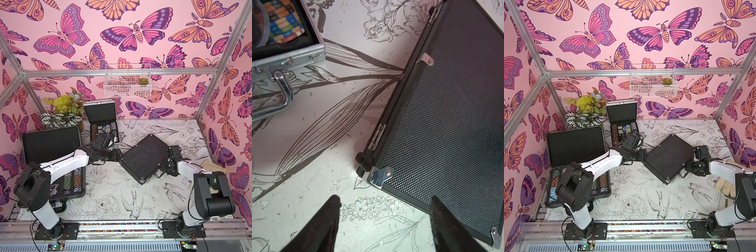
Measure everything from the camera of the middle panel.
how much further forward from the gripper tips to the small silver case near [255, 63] 78 mm
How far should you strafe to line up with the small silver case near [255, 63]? 120 mm left
